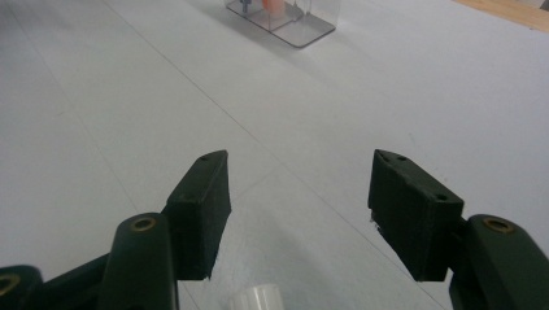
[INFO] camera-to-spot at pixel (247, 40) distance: 0.29 metres
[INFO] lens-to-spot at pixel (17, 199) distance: 0.19 metres
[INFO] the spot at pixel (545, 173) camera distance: 0.19 metres
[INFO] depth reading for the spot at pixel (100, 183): 0.19 metres
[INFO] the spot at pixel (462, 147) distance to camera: 0.20 metres
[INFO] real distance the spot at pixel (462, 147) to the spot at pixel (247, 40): 0.21 metres
